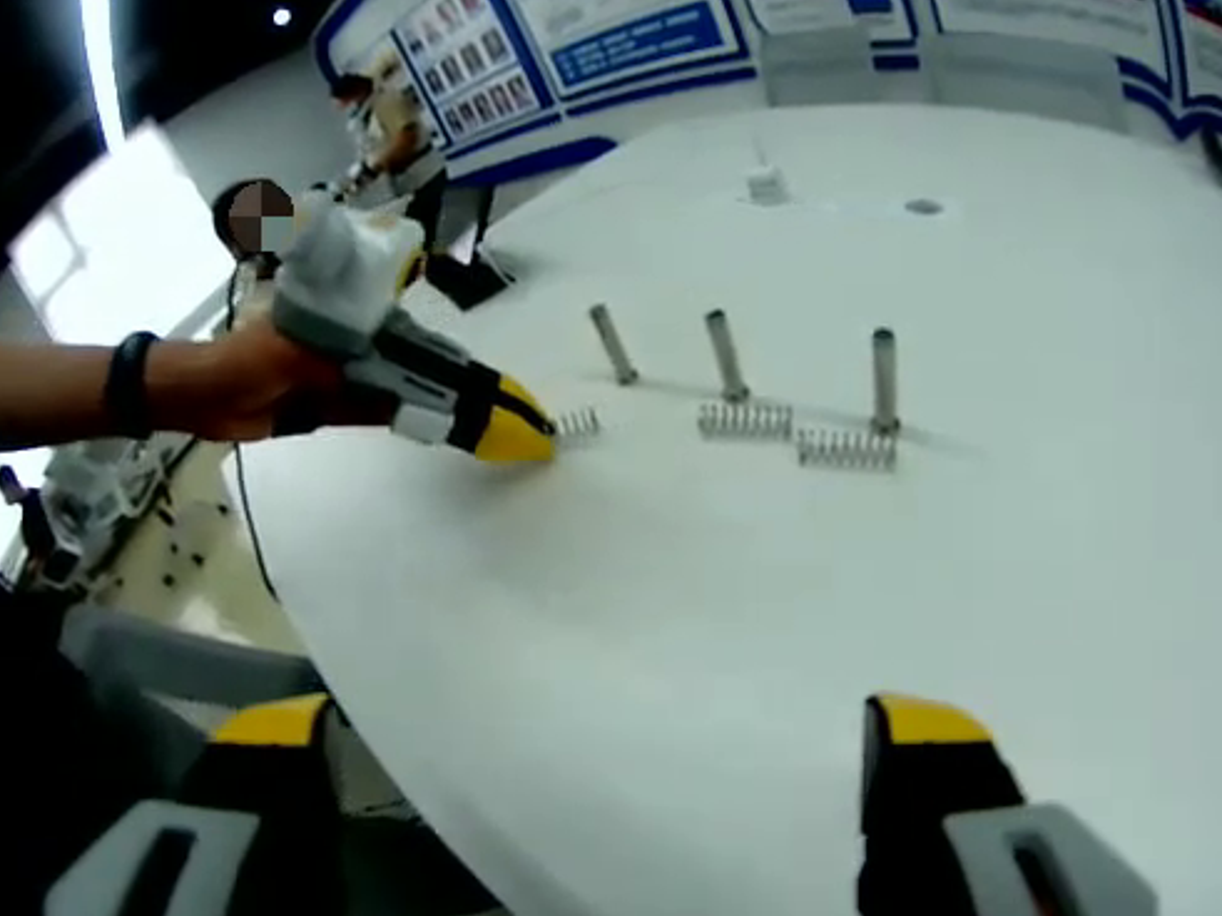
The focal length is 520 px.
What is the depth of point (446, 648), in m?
0.249
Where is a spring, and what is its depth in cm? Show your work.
Location: (747, 421)
Endpoints: (698, 421), (790, 421)
Size in the image = 790 - 698 = 92 px
Actual size: about 5.2 cm
Distance from the camera = focal length * actual size / size in the image = 520 * 5.2 / 92 = 29.4 cm
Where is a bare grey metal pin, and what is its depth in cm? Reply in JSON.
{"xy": [884, 352], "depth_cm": 21.0}
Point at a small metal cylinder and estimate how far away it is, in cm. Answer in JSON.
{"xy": [625, 372], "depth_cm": 34.6}
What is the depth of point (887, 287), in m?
0.325
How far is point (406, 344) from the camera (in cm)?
28.8
